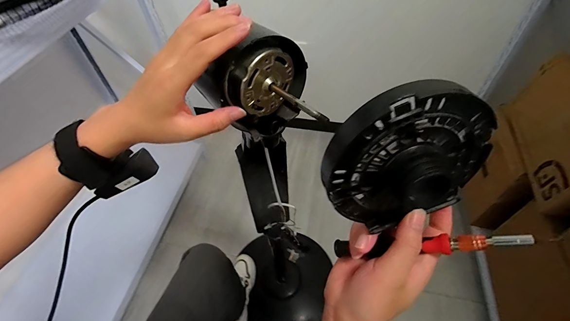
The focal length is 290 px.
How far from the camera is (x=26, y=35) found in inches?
23.12

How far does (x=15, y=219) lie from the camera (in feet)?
0.927

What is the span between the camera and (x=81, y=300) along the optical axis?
1.034 meters

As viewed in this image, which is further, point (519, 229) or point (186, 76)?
point (519, 229)

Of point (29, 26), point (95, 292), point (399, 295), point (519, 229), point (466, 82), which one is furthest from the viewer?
point (466, 82)

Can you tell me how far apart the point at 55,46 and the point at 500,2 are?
1.343 meters

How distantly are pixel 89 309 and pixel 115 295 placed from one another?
9.8 centimetres

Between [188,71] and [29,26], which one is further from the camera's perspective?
[29,26]

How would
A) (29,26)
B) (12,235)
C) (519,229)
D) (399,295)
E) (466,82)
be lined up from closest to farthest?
(399,295), (12,235), (29,26), (519,229), (466,82)

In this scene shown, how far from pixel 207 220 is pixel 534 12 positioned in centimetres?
147.9

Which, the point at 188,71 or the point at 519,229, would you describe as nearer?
the point at 188,71

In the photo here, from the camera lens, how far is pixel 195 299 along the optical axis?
1.932ft

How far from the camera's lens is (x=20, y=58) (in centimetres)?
58.1

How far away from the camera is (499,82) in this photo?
1129 millimetres

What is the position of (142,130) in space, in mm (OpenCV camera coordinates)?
(-137, -29, 276)

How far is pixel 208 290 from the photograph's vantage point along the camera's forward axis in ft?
2.018

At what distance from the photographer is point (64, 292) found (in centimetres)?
105.1

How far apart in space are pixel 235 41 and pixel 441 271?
1.307 metres

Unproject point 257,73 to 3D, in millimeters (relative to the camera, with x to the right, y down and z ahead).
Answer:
(-29, -91, 301)

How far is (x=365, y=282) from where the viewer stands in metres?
0.232

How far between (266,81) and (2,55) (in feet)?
1.915

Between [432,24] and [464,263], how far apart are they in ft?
3.095

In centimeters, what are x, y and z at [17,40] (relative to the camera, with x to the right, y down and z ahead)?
(-53.2, -23.9, 57.2)
